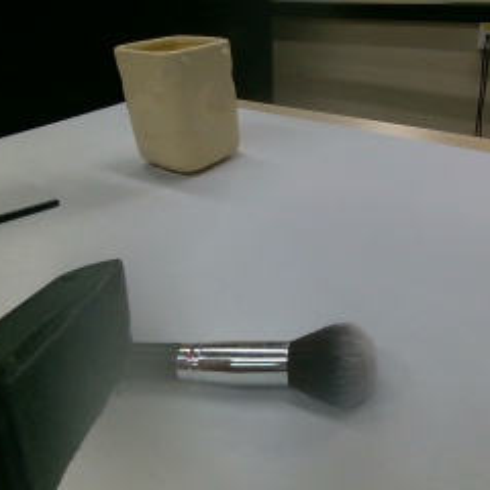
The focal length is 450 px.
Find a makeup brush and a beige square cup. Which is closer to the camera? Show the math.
Makeup brush: at (323, 364), depth ~ 18.5 cm
Beige square cup: at (172, 68), depth ~ 36.2 cm
Depths: 18.5 < 36.2
Closer: makeup brush
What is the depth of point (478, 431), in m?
0.18
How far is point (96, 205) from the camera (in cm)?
37.1
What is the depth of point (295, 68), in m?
1.69
